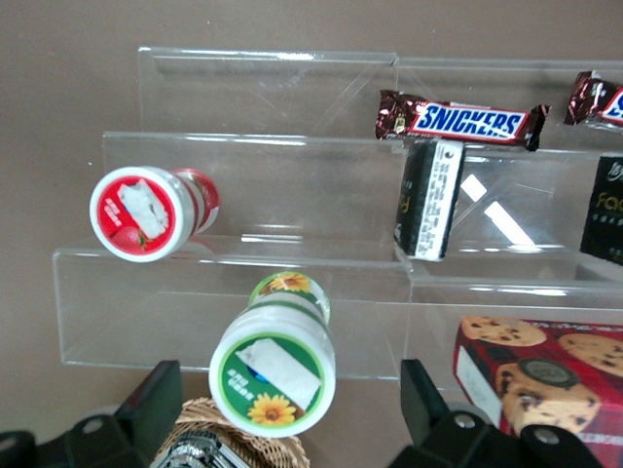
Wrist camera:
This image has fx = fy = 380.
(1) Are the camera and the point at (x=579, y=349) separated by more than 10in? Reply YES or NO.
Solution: NO
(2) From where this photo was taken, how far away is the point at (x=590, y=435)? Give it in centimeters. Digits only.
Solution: 15.7
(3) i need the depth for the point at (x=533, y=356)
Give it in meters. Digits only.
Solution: 0.188
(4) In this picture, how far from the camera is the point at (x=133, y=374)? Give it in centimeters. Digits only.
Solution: 41.5
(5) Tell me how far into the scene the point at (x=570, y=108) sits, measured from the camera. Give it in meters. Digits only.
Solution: 0.318
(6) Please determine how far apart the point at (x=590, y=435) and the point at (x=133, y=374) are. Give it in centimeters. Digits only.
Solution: 41.6
